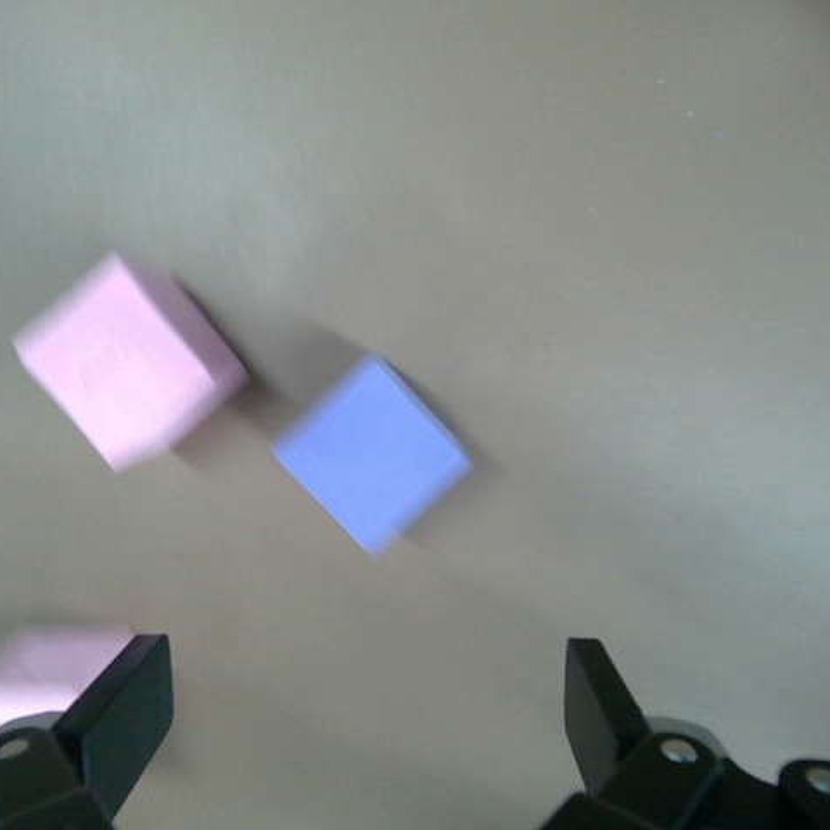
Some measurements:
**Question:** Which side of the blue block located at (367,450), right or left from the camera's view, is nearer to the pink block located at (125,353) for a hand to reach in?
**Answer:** Left.

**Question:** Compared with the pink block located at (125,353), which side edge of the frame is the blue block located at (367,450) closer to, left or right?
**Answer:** Right.

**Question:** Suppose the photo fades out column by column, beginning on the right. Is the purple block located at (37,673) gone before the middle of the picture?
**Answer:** No.

